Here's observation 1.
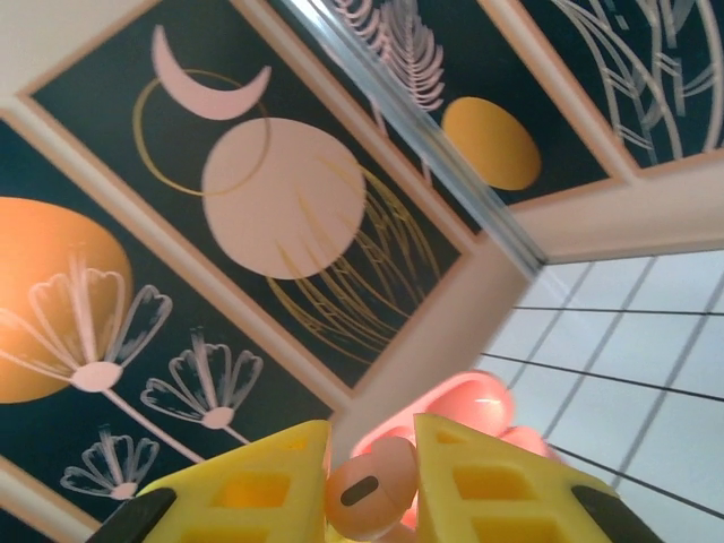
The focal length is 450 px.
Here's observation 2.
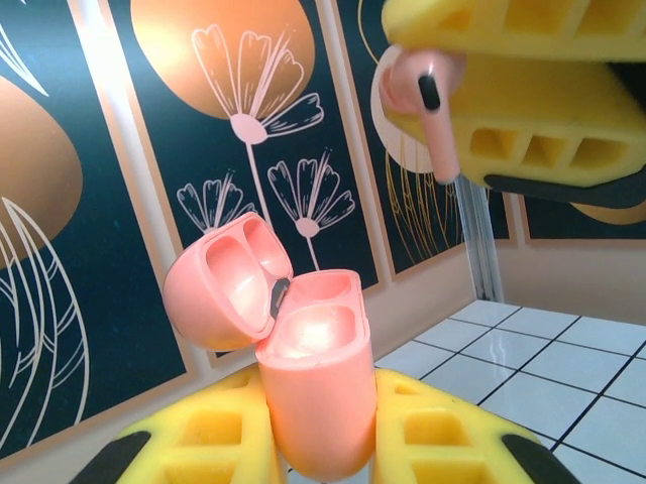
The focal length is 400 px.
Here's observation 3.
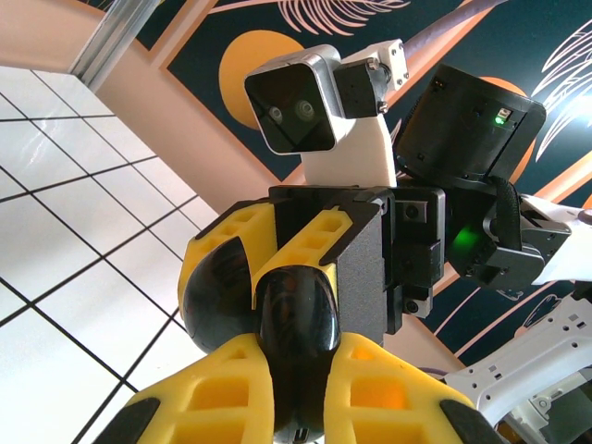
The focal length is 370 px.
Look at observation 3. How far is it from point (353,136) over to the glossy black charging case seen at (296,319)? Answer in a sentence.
I get 12.0cm.
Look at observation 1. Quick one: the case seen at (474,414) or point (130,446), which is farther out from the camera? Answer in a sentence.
Point (130,446) is deeper.
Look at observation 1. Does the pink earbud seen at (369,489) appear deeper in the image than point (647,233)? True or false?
false
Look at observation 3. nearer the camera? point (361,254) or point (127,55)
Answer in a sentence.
The closer one is point (361,254).
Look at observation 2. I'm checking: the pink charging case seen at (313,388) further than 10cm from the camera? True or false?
false
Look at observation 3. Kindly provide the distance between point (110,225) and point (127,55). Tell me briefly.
About 41.9cm, straight-line.
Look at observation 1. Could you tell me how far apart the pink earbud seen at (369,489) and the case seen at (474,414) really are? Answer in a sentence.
I'd say 5.9cm.
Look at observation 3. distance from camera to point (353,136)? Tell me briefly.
Close to 17.9cm.
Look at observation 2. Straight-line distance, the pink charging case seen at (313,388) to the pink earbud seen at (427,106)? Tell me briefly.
Around 6.0cm, point to point.
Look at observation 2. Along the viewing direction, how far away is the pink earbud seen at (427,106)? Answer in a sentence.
That's 8.3cm.
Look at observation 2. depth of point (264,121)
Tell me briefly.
About 58.6cm.
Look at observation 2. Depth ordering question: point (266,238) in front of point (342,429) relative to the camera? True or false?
false
